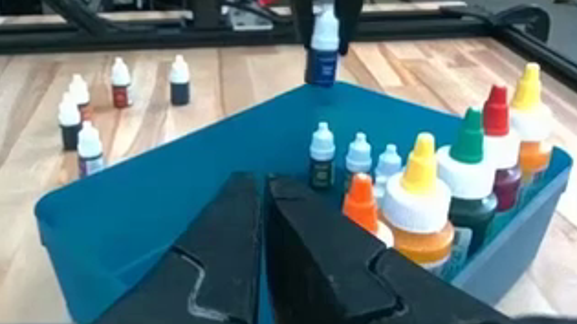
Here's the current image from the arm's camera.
[request] Tell me the distance from the viewpoint to the surface at (363, 103). I need it in mm. Tell me briefly.
[reply] Approximately 444 millimetres.
[request] Depth to the surface at (418, 37), please. I need it in mm. Tell me briefly.
[reply] Its depth is about 792 millimetres.
[request] I want the depth gap: how far behind the surface at (301, 246) is the surface at (72, 229)? I need it in mm. Tell me briefly.
[reply] About 231 millimetres further away.
[request] I'd like to know how much farther the surface at (420, 83) is than the surface at (317, 237) from where the camera is. I need it in mm. Tell me briefly.
[reply] That's about 554 millimetres.
[request] Checking: how far is the surface at (317, 237) from the surface at (10, 145)? I need it in mm. Tell me briefly.
[reply] They're about 489 millimetres apart.
[request] Is the separation between the surface at (10, 145) and the camera under 270 millimetres?
[reply] no
[request] how far is it the surface at (301, 246) to the surface at (363, 103)
I need it in mm. Tell me briefly.
[reply] Looks like 371 millimetres.
